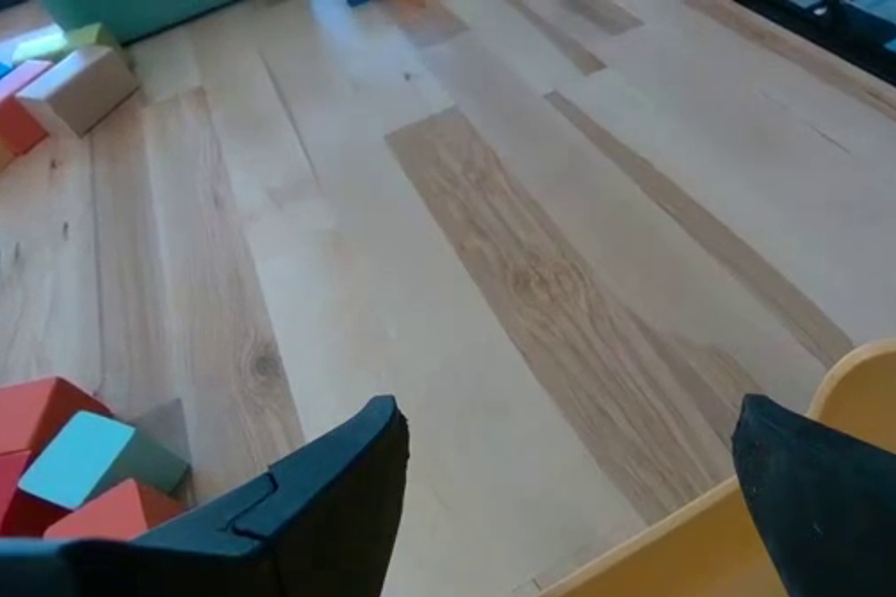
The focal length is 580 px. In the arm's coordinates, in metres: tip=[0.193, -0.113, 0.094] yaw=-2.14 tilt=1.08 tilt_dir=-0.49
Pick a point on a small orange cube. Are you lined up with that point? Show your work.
Small orange cube: pixel (25, 410)
Spot straight below the gripper: (594, 579)
Gap right in the image ≈ -0.200 m
Gap up in the image ≈ 0.057 m
Image right, in the arm's axes = (cos(yaw), sin(yaw)) = (cos(-2.14), sin(-2.14)) = (-0.539, -0.842)
Image up, in the arm's axes = (-sin(yaw), cos(yaw)) = (0.842, -0.539)
Move = gap right * image right + gap up * image up = -0.200 * (-0.539, -0.842) + 0.057 * (0.842, -0.539) = (0.156, 0.138) m
Goal = tip + move = (0.193, -0.113) + (0.156, 0.138) = (0.349, 0.025) m
Distance to move = sqrt(0.156^2 + 0.138^2) = 0.208 m
Lined up (within 0.02 m)? 0.208 >= 0.02, so no
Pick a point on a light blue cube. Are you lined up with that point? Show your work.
Light blue cube: pixel (102, 453)
Spot straight below the gripper: (594, 579)
Gap right in the image ≈ -0.159 m
Gap up in the image ≈ 0.037 m
Image right, in the arm's axes = (cos(yaw), sin(yaw)) = (cos(-2.14), sin(-2.14)) = (-0.539, -0.842)
Image up, in the arm's axes = (-sin(yaw), cos(yaw)) = (0.842, -0.539)
Move = gap right * image right + gap up * image up = -0.159 * (-0.539, -0.842) + 0.037 * (0.842, -0.539) = (0.117, 0.114) m
Goal = tip + move = (0.193, -0.113) + (0.117, 0.114) = (0.310, 0.001) m
Distance to move = sqrt(0.117^2 + 0.114^2) = 0.163 m
Lined up (within 0.02 m)? 0.163 >= 0.02, so no
